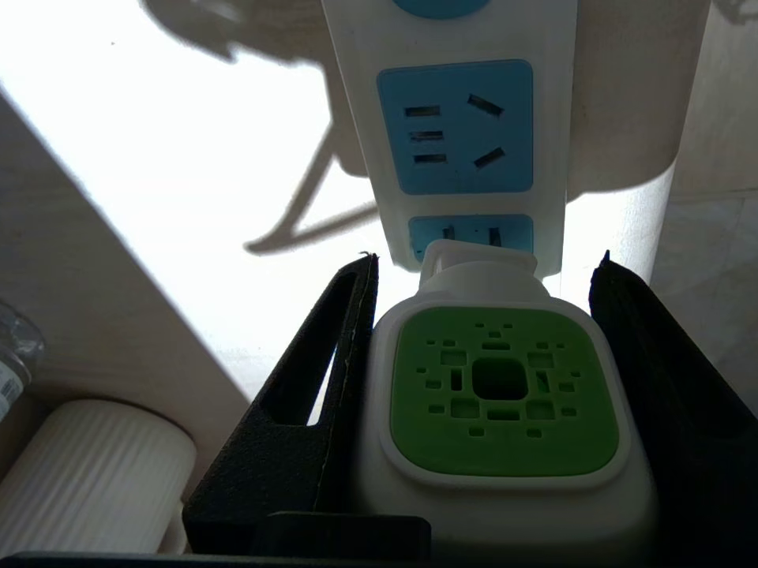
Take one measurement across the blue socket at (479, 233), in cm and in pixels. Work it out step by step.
Actual span ≈ 3.4 cm
Opposite edges: (410, 240), (532, 229)
Span in the image = √((532 - 410)² + (240 - 229)²) = 122 px
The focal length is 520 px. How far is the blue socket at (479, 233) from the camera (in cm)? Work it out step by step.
Distance from the camera = focal length × actual span / span in the image = 520 × 3.4 / 122 = 14.5 cm
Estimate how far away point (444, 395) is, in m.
0.083
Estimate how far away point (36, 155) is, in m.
0.170
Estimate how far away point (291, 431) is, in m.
0.080
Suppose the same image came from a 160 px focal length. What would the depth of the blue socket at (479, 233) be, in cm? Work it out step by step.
Distance from the camera = focal length × actual span / span in the image = 160 × 3.4 / 122 = 4.5 cm
